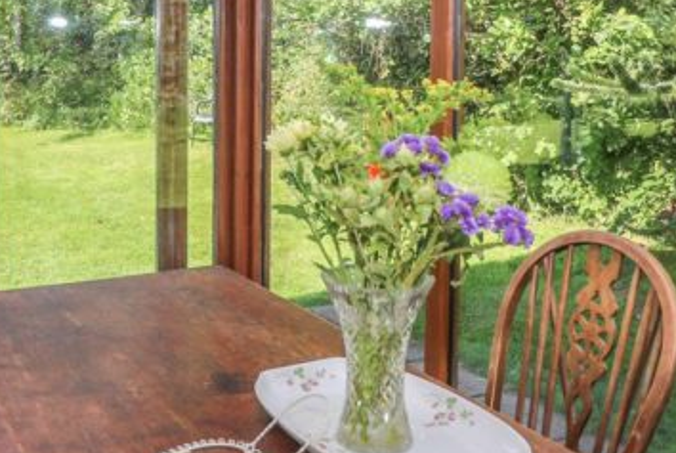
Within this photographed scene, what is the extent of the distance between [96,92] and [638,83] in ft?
6.10

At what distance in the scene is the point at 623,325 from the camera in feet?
5.43

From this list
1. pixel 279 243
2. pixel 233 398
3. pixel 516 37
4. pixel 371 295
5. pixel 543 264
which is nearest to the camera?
pixel 371 295

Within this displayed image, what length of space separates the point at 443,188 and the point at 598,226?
3.58ft

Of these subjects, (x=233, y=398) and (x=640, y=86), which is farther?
(x=640, y=86)

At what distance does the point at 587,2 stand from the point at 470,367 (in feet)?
3.36

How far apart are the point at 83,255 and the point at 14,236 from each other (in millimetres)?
261

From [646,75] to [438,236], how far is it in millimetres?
1027

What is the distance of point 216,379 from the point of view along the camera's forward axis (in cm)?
164

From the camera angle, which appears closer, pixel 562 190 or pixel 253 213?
pixel 562 190

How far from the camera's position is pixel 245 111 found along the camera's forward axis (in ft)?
11.4

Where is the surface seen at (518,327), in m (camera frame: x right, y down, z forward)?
(0.43, 0.24, 2.40)

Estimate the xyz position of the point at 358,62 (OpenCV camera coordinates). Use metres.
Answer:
(0.06, -0.51, 2.95)

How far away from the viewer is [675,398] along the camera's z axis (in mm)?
2064

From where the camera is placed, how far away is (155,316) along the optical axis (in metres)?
2.01

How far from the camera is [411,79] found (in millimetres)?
2730

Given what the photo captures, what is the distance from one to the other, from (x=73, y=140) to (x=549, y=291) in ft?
6.39

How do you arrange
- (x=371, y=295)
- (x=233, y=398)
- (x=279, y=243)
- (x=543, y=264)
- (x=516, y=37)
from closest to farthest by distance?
(x=371, y=295), (x=233, y=398), (x=543, y=264), (x=516, y=37), (x=279, y=243)

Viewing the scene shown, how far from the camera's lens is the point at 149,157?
3.40 m

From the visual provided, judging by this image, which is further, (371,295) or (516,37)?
(516,37)

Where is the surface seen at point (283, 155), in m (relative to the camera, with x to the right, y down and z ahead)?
(-0.08, -0.10, 1.31)

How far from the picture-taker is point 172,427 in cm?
143

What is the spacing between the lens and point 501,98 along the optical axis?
2.42 metres
